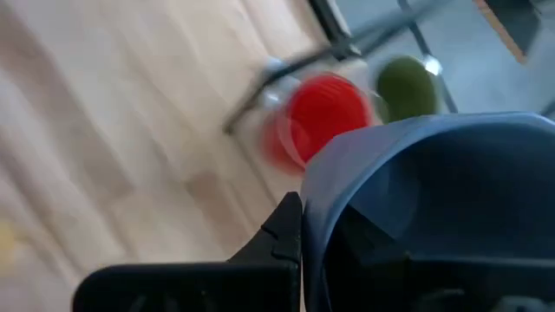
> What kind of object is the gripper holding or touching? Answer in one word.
Cup
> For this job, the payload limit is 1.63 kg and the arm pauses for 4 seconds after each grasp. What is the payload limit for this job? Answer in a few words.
1.63 kg
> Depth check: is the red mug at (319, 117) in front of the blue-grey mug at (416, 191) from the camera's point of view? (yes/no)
no
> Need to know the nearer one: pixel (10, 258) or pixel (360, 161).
pixel (360, 161)
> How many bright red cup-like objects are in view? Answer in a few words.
Just one
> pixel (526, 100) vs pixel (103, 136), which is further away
pixel (526, 100)
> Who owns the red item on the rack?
The photo can't show who owns it.
